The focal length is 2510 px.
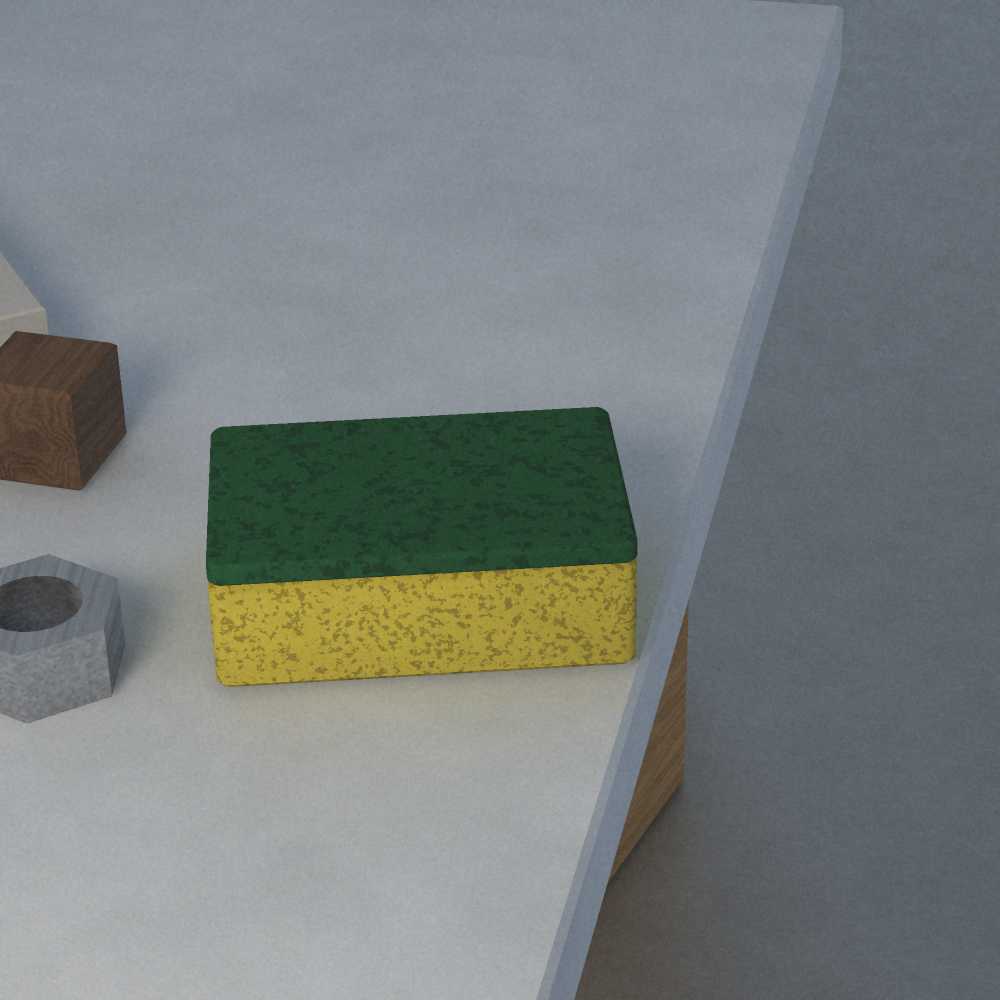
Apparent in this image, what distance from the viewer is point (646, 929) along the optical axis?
1878 millimetres

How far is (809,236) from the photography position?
2.863 meters

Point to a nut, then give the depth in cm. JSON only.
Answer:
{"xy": [57, 637], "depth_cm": 60.6}

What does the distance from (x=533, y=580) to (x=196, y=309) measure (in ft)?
0.739

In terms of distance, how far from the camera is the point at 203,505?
2.279 feet

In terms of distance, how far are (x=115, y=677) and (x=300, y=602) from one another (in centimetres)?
5.3

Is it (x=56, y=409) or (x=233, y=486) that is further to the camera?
(x=56, y=409)

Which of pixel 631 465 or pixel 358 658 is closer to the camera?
pixel 358 658

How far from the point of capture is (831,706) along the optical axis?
6.920 ft

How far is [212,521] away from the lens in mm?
619

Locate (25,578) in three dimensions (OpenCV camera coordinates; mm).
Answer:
(-119, 20, 629)

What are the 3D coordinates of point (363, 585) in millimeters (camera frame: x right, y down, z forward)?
(-33, 21, 608)

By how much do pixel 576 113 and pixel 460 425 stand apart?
0.293 metres

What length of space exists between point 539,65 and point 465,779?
436mm

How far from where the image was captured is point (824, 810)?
1.993 metres

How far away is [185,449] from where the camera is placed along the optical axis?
0.721 metres

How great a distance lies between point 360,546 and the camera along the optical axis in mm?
608
